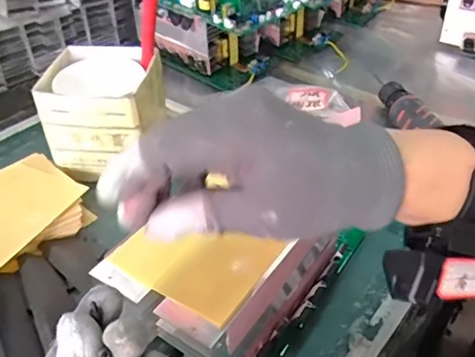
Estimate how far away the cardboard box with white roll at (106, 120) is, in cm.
53.4
